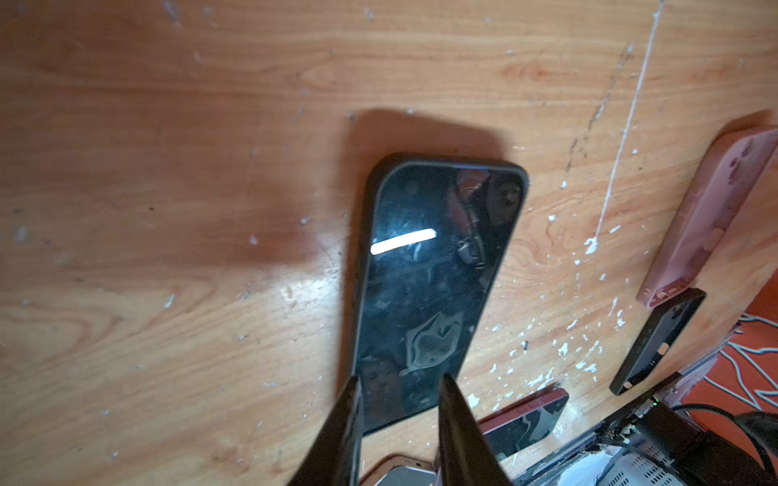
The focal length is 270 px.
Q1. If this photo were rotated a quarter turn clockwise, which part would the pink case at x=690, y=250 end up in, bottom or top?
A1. Bottom.

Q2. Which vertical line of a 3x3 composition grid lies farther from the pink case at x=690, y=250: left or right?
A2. Left.

